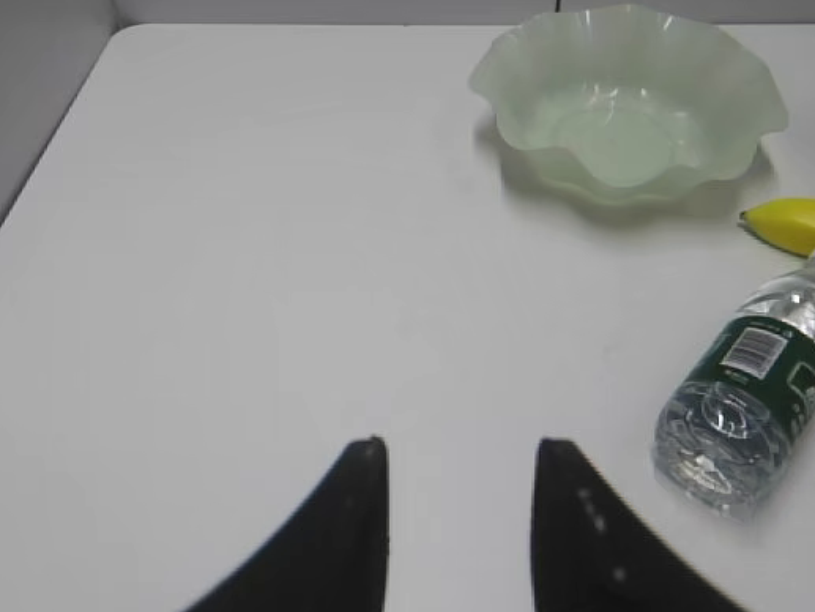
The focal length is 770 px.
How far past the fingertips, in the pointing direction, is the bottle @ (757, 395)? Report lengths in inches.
Still 8.5 inches.
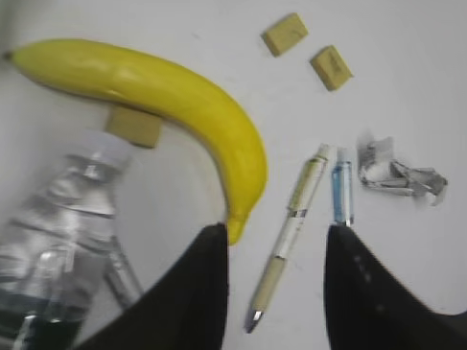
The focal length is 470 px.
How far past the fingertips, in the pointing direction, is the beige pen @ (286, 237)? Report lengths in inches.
Still 7.9 inches.
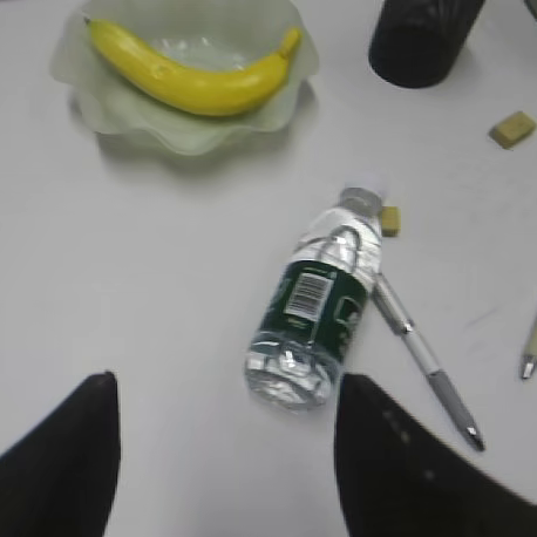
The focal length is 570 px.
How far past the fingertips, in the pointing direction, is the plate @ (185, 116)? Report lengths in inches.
Still 16.4 inches.
